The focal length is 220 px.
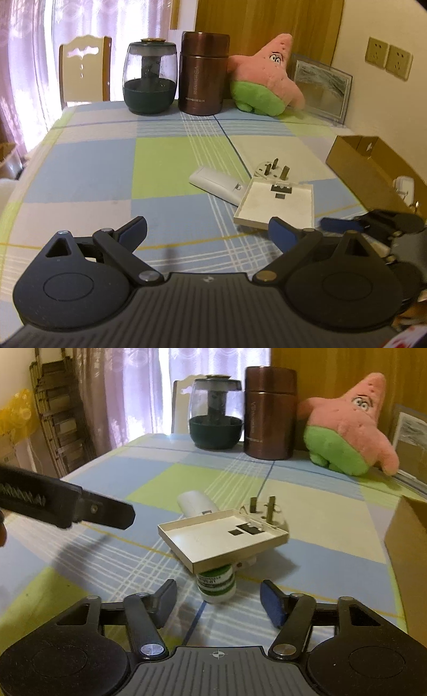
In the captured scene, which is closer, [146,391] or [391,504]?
[391,504]

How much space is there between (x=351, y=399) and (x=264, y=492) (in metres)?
0.286

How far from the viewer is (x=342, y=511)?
0.933 ft

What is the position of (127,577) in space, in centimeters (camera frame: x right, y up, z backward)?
(-8.1, -5.1, -19.5)

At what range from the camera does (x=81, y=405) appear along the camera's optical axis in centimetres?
169.5

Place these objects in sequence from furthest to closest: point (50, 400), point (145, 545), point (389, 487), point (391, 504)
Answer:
point (50, 400) > point (389, 487) > point (391, 504) > point (145, 545)

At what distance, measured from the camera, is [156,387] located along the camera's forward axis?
4.456 ft

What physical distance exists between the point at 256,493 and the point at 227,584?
0.187 m

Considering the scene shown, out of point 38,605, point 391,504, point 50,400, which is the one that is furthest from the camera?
point 50,400

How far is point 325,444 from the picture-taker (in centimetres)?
37.1

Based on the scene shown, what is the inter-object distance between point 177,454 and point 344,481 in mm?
345

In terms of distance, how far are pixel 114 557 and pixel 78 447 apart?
2.199 metres

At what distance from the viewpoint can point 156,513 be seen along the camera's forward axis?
0.929 ft

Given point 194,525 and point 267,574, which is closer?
point 267,574

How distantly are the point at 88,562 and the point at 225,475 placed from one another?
0.839 feet

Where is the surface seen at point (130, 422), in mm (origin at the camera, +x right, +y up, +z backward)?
(-662, 795, -1597)

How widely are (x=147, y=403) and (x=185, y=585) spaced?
1638 mm

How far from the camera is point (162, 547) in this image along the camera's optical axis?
0.230 meters

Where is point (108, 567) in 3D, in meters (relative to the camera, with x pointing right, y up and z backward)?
(-0.104, -0.044, -0.204)

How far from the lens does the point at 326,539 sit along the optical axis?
236mm

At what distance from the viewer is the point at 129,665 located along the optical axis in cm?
4.9

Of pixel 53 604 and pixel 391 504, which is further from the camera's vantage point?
pixel 391 504

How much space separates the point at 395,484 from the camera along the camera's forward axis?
367 mm
